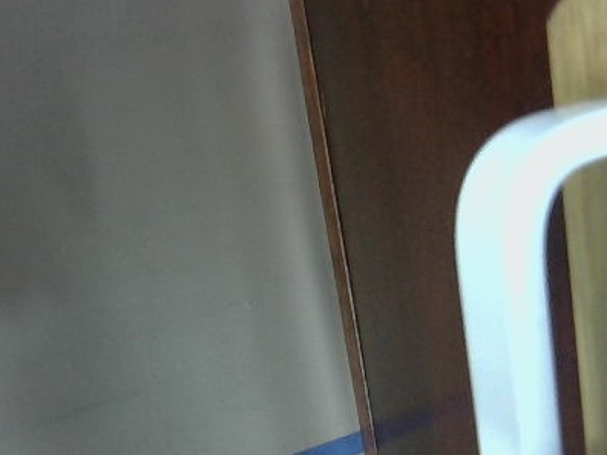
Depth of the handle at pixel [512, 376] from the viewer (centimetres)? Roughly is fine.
11 cm
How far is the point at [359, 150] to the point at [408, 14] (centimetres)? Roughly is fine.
6 cm
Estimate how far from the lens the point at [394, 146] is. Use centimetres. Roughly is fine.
21 cm
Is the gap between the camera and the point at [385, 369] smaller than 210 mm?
no
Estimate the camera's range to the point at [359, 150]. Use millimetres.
233 mm
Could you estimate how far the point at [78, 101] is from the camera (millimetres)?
235 mm
